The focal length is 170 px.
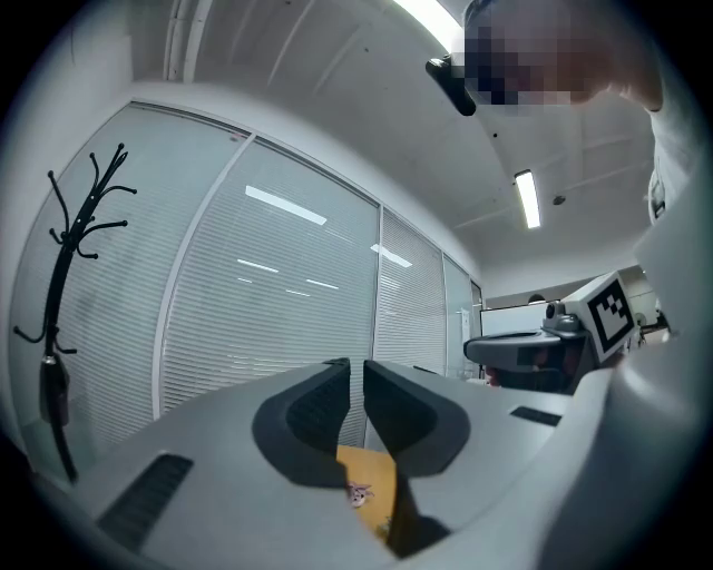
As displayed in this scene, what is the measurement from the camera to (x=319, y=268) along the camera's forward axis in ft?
2.95

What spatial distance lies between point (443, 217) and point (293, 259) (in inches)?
94.78

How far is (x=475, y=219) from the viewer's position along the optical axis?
6.995 ft

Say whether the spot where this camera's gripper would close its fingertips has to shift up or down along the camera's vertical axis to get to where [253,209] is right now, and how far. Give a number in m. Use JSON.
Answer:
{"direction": "up", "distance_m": 0.419}

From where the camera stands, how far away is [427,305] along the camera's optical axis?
147.9cm

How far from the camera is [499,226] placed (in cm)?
282.0

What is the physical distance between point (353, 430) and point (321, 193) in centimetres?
148.5

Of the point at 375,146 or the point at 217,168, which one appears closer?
the point at 217,168

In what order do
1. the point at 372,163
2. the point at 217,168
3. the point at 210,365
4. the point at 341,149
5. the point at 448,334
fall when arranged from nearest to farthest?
the point at 210,365 < the point at 217,168 < the point at 341,149 < the point at 372,163 < the point at 448,334

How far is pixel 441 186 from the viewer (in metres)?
2.27

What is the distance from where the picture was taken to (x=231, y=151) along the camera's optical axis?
0.66 metres

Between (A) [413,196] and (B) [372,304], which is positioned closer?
(B) [372,304]

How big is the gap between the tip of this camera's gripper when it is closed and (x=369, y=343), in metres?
0.95

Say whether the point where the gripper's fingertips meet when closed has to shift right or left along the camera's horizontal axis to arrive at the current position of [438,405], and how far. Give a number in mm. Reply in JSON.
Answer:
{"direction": "right", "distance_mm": 24}

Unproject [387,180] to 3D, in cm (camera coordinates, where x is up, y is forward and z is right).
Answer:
(103.4, 153.1, 31.0)

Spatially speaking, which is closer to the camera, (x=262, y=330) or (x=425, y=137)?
(x=262, y=330)

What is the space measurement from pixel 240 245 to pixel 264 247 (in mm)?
114

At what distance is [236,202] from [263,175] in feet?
0.79

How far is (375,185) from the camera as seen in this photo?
138.7cm

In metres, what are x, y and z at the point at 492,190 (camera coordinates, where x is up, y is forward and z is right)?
(1.518, 2.103, 2.248)

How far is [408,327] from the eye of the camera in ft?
4.07

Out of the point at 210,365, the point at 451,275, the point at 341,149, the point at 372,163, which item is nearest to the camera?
the point at 210,365

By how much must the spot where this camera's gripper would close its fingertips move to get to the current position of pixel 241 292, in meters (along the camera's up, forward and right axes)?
(0.012, 0.529, -0.504)

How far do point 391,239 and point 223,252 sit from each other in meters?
1.16

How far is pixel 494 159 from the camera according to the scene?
161.4 centimetres

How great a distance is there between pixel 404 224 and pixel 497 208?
97.05 inches

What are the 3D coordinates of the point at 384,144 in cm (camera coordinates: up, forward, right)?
(172.2, 171.4, 35.2)
